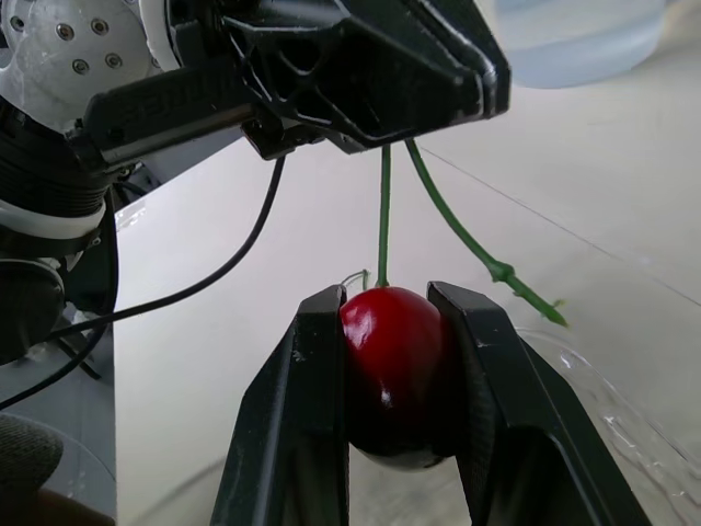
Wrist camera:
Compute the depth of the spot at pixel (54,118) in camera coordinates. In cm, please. 16.5
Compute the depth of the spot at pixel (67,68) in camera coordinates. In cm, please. 14.9
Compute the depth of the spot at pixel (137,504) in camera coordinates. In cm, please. 29.4
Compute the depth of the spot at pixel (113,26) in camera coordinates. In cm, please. 14.4
